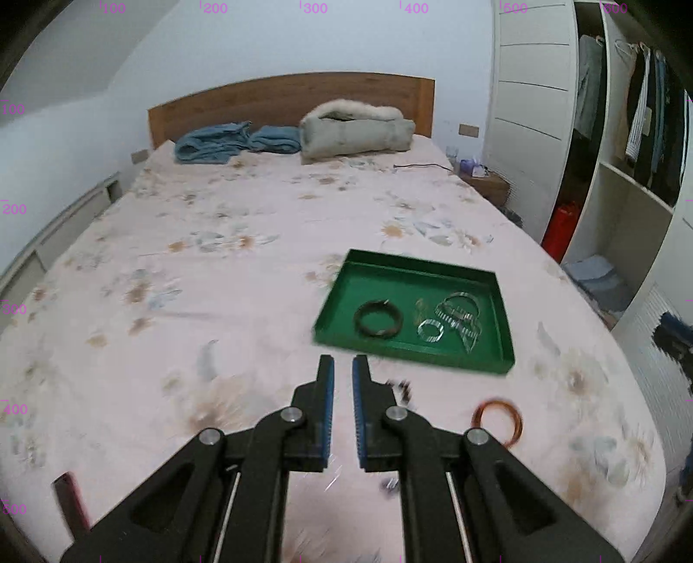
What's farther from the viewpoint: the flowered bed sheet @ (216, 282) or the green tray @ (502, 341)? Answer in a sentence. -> The flowered bed sheet is deeper.
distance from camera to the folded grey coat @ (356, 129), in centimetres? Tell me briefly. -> About 103.7 centimetres.
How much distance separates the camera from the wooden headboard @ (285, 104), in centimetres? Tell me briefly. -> 127.1 centimetres.
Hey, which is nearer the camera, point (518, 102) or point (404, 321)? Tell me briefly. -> Closer: point (404, 321)
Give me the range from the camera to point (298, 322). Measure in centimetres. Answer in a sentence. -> The camera is 41.7 centimetres from point (298, 322).
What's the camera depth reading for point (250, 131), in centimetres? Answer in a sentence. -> It's about 114.8 centimetres away.
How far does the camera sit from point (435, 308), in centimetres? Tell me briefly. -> 43.9 centimetres from the camera.
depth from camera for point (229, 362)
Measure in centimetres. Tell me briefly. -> Looks like 35.2 centimetres.
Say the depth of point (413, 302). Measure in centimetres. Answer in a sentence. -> It's about 45.2 centimetres away.
